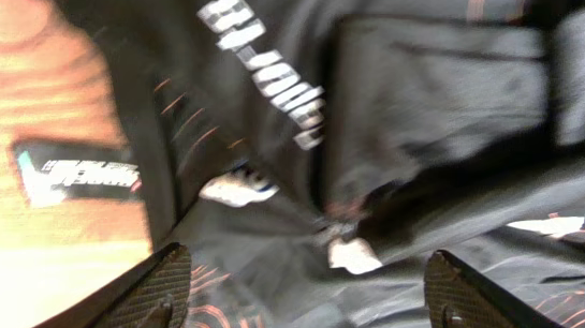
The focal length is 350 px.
how far forward must the claw go to be level with the small dark tag at (69, 170)
Report lengths in cm.
5.0 cm
Left or right of the gripper: the small dark tag at (69, 170)?
Left
